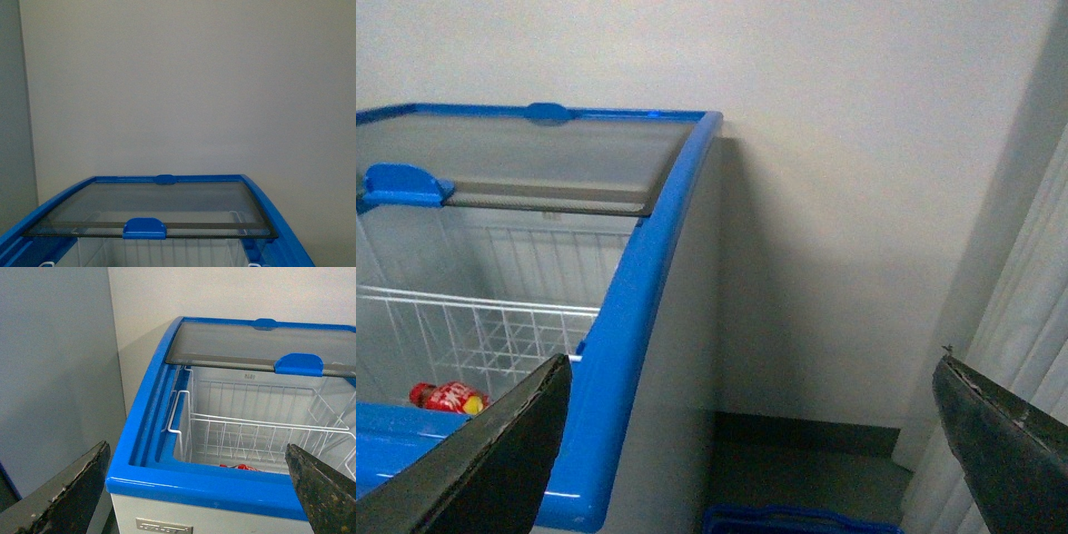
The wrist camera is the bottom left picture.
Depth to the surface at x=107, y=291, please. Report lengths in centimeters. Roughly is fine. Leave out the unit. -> 69
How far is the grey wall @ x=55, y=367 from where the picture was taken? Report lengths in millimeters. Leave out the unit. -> 491
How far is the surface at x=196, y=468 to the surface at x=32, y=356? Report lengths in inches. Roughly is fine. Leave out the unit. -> 15
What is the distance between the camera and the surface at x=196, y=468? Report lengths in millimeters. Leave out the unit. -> 275
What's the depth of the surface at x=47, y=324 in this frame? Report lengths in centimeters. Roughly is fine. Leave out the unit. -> 46
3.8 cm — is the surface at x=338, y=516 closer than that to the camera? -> No
